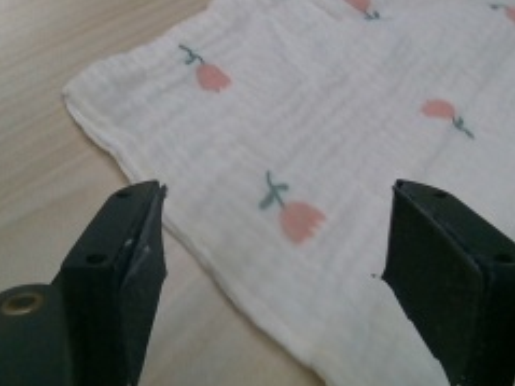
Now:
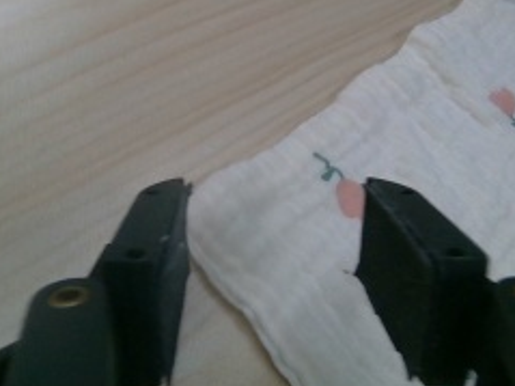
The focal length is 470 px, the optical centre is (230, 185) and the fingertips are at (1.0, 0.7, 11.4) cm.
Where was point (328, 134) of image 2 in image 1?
[194, 32]
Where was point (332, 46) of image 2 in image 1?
out of view
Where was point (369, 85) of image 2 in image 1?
out of view
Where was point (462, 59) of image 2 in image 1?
out of view
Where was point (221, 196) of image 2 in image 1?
[99, 78]
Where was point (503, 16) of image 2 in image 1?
out of view
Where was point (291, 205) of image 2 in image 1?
[157, 83]
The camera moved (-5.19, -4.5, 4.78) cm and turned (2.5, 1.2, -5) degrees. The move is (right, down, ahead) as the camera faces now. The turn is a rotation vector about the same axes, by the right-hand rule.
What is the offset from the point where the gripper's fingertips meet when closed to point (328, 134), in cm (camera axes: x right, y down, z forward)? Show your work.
Match in image 1: (194, 32)
Lens distortion: small
With the camera's turn undone = (194, 32) rotated by (-2.5, -1.2, 5) degrees = (197, 51)
Shift in x = 197 − 328 = -131 px
Pixels from centre = 197 − 230 = -33 px
Depth = (focal length × move right − pixels from centre × move ahead) ÷ shift = (470 × (-5.19) − (-33) × 4.78) ÷ (-131) = (-2439.3 − (-157.74)) ÷ (-131) = -2281.56 ÷ (-131) = 17.4 cm
Right of the camera = (x − centre x) × depth ÷ focal length = (328 − 230) × 17.4 ÷ 470 = 3.6 cm
Down from the camera = (y − centre y) × depth ÷ focal length = (134 − 185) × 17.4 ÷ 470 = -1.9 cm
Offset = (right, down, depth) − fingertips = (3.6, -1.9, 17.4) − (1.0, 0.7, 11.4) = (2.6, -2.6, 6.0) cm
Would closing now pinch that exact spot? no
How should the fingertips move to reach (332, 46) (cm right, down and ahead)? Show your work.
Match in image 1: out of view, so can't triangulate
Depth by eye ≈ 20.4 cm
Right of the camera = (x − centre x) × depth ÷ focal length = (332 − 230) × 20.4 ÷ 470 = 4.4 cm
Down from the camera = (y − centre y) × depth ÷ focal length = (46 − 185) × 20.4 ÷ 470 = -6.0 cm
Offset = (right, down, depth) − fingertips = (4.4, -6.0, 20.4) − (1.0, 0.7, 11.4) = (3.4, -6.7, 9.0) cm
Would closing now pinch that exact spot? no
